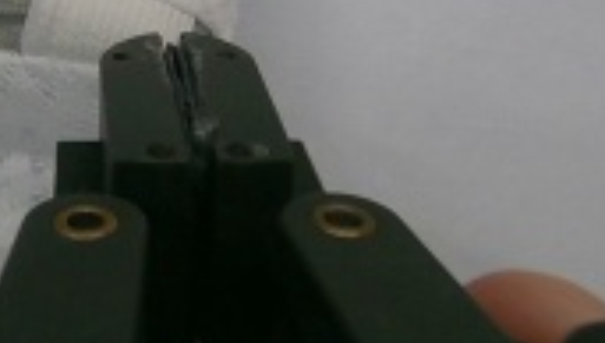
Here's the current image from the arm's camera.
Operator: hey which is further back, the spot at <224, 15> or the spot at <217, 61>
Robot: The spot at <224, 15> sits farther back.
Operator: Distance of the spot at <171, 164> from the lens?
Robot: About 8 centimeters.
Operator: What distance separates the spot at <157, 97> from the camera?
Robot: 9 centimeters or so.
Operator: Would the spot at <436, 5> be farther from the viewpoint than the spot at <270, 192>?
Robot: Yes.
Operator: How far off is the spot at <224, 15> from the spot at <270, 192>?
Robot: It comes to 8 centimeters.
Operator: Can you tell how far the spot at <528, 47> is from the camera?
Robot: Maybe 17 centimeters.
